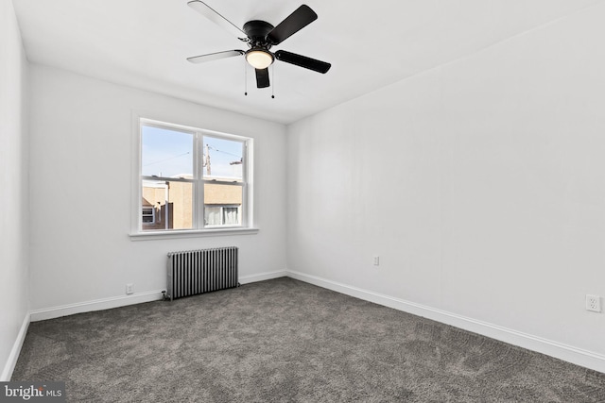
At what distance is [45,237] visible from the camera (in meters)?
3.24

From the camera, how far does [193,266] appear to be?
412cm

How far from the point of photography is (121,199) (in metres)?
3.71

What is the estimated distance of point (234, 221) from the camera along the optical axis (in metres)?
4.91

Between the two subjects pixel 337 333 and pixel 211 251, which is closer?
pixel 337 333

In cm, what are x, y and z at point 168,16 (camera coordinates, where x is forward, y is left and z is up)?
(242, 104, 143)

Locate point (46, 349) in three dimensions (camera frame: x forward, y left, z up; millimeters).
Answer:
(2531, 2067, -1200)

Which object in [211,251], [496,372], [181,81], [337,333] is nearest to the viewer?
[496,372]

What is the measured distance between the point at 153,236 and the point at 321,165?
2.47 m

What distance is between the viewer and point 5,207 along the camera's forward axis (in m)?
2.05

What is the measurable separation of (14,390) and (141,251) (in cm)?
214

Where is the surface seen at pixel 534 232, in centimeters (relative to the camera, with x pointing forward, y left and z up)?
(257, -191, -26)

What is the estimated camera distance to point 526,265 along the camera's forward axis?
262cm

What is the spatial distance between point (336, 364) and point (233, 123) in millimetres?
3641

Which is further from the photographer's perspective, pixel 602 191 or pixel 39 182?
pixel 39 182

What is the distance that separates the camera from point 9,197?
7.32 ft

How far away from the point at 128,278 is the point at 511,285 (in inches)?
159

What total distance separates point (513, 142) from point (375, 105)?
1.64 metres

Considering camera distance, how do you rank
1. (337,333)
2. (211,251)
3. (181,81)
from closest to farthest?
1. (337,333)
2. (181,81)
3. (211,251)

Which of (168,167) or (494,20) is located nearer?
(494,20)

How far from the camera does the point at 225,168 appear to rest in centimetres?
480

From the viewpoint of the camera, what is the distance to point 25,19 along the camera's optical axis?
8.13ft

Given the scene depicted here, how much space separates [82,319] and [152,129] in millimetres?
2338
